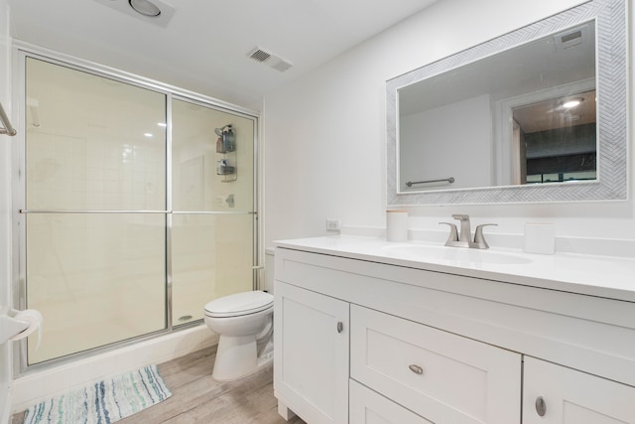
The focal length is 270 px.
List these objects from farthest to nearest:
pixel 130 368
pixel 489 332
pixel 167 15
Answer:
pixel 130 368 > pixel 167 15 > pixel 489 332

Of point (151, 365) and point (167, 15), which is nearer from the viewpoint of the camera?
point (167, 15)

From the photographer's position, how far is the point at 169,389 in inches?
64.3

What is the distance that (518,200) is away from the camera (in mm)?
1169

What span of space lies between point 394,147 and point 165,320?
2.14 m

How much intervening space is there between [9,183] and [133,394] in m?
1.38

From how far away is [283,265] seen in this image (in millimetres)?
1403

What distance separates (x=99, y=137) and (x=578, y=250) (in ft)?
9.38

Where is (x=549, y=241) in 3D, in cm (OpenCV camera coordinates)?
(90, 12, 104)

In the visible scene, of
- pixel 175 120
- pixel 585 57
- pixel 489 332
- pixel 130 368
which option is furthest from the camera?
pixel 175 120

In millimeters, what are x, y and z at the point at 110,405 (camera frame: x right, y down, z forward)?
(-1150, 1076, 1498)

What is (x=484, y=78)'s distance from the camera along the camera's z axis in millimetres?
1287

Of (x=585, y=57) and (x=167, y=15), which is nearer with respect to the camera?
(x=585, y=57)

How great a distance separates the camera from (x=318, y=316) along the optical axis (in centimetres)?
120

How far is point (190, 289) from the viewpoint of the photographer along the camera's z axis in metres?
2.39

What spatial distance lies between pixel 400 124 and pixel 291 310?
118 cm

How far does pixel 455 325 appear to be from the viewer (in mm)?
797

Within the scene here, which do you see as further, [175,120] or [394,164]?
[175,120]

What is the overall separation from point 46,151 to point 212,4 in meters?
1.42

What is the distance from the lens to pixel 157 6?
1.44 m

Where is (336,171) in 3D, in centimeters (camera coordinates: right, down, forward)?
(13, -28, 187)

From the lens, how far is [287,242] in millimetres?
1397

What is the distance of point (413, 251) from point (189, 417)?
4.75 feet
